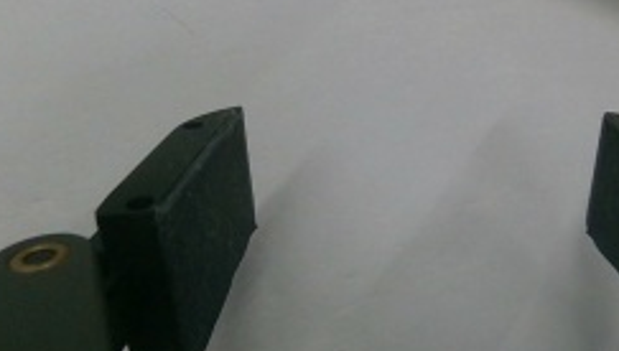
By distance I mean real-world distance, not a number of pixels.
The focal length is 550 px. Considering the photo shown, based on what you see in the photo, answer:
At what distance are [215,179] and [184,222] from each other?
1.2 cm

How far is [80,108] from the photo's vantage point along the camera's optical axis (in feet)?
0.434

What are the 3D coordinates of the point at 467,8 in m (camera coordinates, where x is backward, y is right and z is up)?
(-0.141, 0.042, 0.044)

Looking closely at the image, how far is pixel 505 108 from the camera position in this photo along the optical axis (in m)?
0.127

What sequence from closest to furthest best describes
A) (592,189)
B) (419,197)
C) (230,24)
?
1. (592,189)
2. (419,197)
3. (230,24)

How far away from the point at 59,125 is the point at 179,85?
0.027m

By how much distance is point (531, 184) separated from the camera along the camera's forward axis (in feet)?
0.388

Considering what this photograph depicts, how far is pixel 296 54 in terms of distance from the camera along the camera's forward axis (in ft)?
0.449

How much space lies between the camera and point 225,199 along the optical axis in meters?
0.088

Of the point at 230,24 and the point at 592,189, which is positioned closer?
the point at 592,189

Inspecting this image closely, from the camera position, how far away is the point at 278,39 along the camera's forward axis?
139 millimetres

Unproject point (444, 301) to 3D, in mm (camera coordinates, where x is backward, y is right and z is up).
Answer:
(-108, 27, -25)

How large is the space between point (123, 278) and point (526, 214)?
0.082m

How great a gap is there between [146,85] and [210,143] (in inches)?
2.28

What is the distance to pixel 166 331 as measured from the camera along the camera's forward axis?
7.4cm

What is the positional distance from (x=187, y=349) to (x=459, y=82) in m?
0.089

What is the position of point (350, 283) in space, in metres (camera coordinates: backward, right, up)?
(-0.111, 0.008, -0.022)

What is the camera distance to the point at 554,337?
10.3 cm

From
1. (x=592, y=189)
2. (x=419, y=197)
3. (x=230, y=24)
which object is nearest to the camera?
(x=592, y=189)

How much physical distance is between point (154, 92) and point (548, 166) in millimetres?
92

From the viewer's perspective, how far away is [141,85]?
0.135m

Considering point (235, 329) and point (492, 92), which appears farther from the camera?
point (492, 92)
